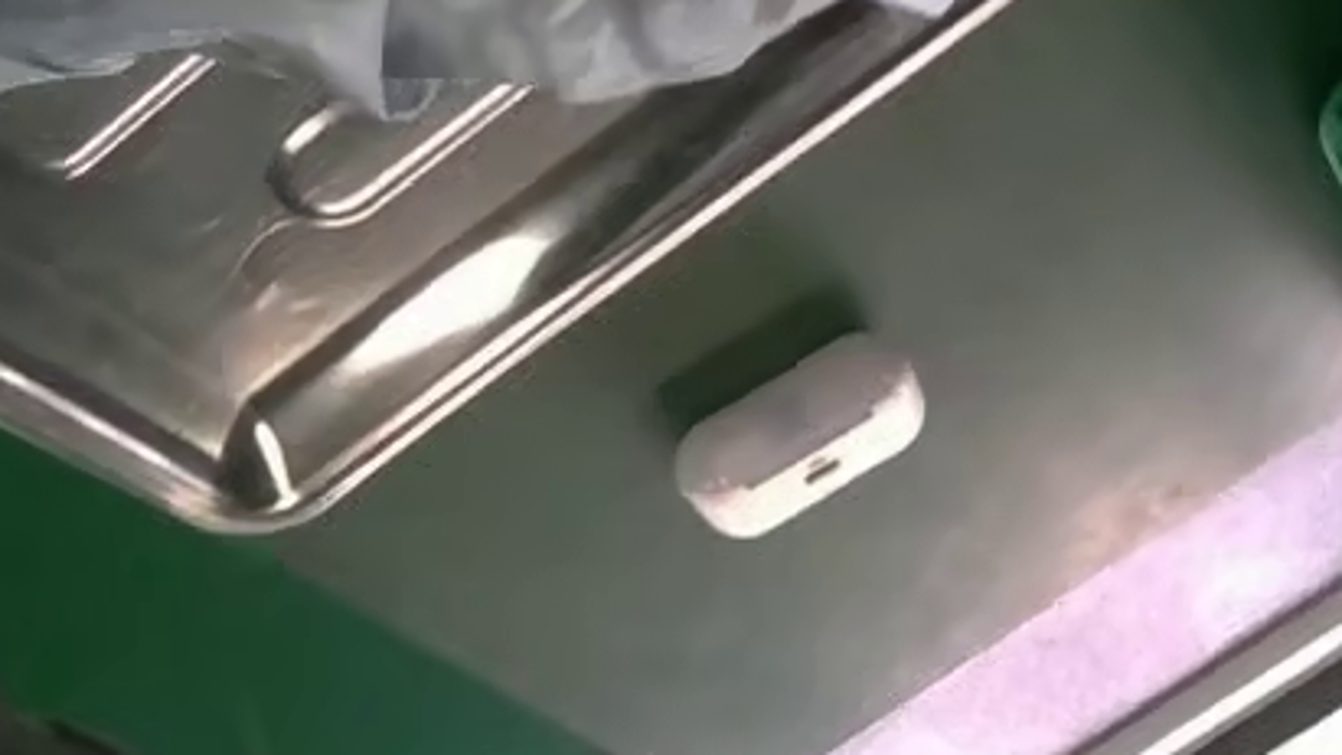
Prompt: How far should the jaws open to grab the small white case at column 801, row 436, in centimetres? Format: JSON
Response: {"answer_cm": 4.2}

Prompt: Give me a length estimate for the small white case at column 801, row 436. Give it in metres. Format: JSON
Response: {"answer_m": 0.086}

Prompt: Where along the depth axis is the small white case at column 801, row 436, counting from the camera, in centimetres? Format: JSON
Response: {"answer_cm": 46.1}

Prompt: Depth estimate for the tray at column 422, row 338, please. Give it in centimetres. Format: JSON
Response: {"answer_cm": 29.7}

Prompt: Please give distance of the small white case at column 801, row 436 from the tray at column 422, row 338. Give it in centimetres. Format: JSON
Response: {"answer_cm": 18.2}

